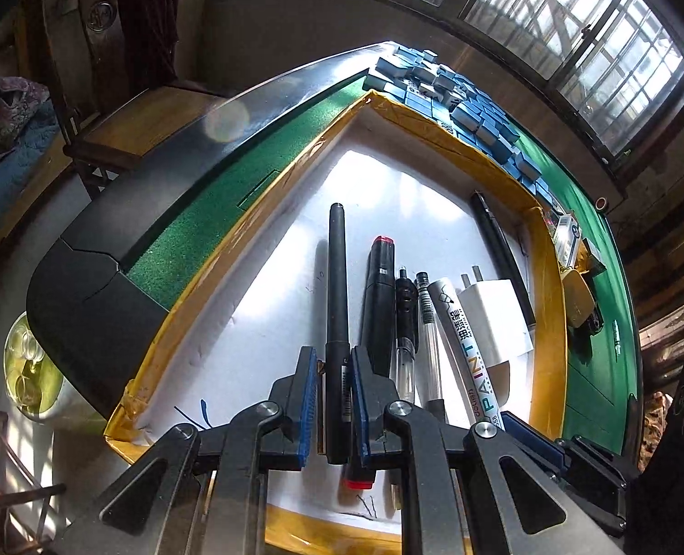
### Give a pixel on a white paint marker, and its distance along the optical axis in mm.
(464, 343), 136 mm

